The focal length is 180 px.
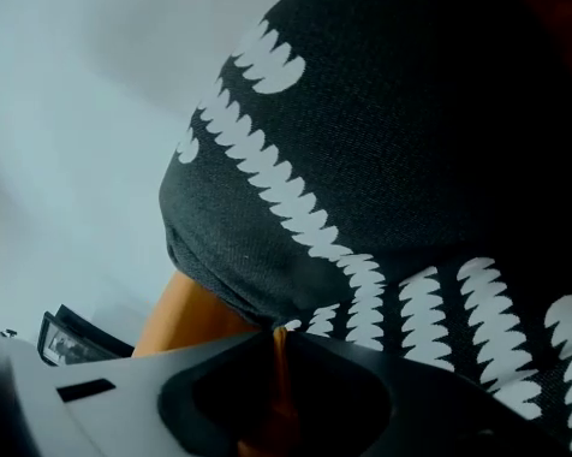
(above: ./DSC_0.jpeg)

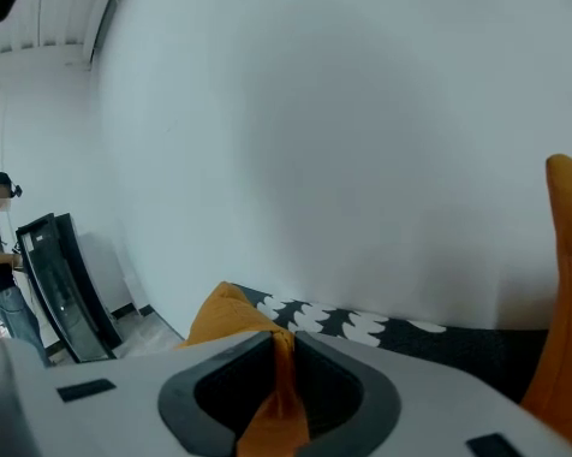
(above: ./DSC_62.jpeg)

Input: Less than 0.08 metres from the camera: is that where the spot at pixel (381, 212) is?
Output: no
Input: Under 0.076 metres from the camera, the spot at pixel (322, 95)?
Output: no
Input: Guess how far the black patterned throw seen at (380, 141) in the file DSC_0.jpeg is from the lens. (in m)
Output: 0.122 metres
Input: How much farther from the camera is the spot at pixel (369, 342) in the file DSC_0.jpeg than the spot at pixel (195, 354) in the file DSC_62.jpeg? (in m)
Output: 0.102 metres
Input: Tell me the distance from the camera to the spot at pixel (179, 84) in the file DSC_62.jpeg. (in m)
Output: 0.309 metres
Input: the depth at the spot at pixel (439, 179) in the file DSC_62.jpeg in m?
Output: 0.136 metres
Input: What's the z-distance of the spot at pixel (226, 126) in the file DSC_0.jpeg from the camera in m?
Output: 0.161 metres
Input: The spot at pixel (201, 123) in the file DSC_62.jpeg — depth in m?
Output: 0.294 metres
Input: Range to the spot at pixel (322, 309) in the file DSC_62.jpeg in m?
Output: 0.220 metres
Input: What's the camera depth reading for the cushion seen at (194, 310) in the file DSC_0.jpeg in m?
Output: 0.245 metres
